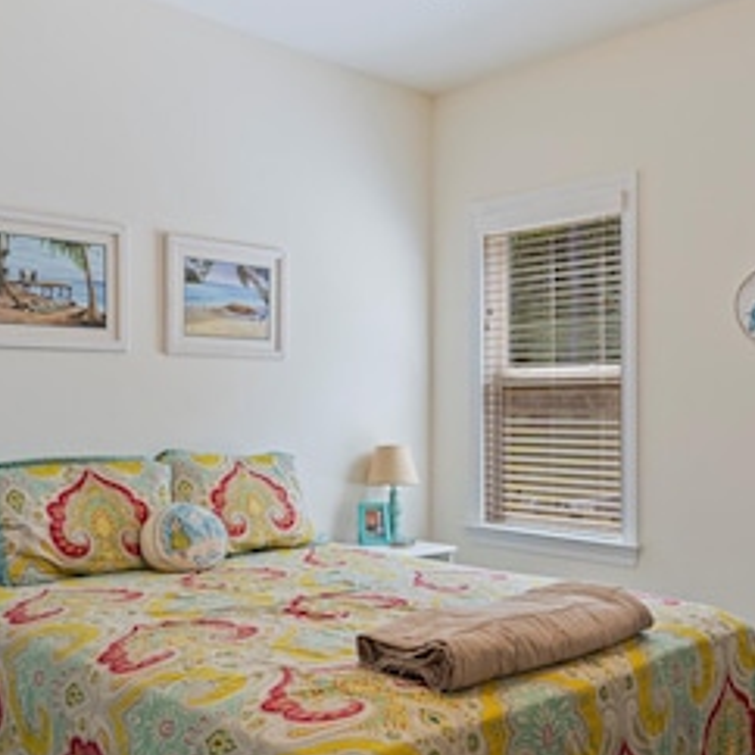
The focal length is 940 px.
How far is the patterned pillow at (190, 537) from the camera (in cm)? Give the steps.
Edges: (139, 537), (229, 537)
Physical size ≈ 30.7 cm
Size in pixels = 229 - 139 = 90 px
Depth = focal length * physical size / size in pixels = 940 * 30.7 / 90 = 320.6 cm
